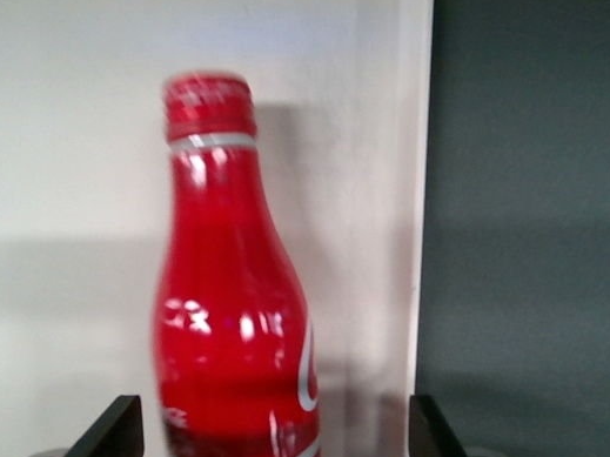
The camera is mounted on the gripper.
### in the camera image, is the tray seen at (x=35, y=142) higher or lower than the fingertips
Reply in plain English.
In the camera image, the tray seen at (x=35, y=142) appears higher than the fingertips.

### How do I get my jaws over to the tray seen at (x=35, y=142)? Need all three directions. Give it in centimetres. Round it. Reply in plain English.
10 centimetres left, 9 centimetres up and 5 centimetres forward in the gripper frame.

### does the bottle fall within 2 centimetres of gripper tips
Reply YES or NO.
NO

